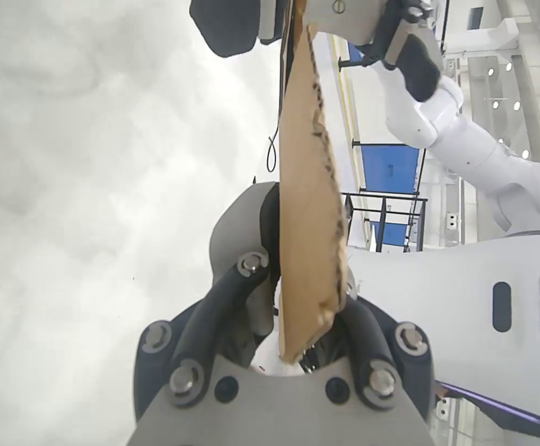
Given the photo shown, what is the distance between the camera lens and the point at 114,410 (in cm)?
32.0

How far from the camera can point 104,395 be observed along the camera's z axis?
0.307 meters

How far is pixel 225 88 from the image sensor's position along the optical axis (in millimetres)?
438

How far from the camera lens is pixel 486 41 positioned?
13.172ft

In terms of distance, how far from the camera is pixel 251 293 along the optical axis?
8.6cm

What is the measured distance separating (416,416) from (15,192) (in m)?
0.293

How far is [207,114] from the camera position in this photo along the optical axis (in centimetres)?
40.8

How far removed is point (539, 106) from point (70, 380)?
19.368ft

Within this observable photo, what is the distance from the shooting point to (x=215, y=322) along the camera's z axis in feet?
0.242

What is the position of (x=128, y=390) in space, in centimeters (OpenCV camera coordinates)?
(-17.7, 20.8, 33.6)

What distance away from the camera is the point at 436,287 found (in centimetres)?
41.7

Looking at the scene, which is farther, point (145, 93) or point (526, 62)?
point (526, 62)

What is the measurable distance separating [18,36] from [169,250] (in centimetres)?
27.1

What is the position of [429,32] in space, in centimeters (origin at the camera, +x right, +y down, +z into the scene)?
(9.1, -10.9, 13.4)

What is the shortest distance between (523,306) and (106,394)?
533 millimetres

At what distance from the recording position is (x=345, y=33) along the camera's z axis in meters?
0.162

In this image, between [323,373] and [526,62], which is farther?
[526,62]

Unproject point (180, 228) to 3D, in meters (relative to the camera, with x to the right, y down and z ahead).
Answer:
(-0.131, 0.008, 0.393)

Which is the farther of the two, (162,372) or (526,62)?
(526,62)

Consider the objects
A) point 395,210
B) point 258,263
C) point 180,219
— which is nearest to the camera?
point 258,263

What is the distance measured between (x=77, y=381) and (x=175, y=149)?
0.288 metres

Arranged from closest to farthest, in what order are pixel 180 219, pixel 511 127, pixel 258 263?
pixel 258 263 < pixel 180 219 < pixel 511 127

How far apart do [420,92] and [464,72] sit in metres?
6.629
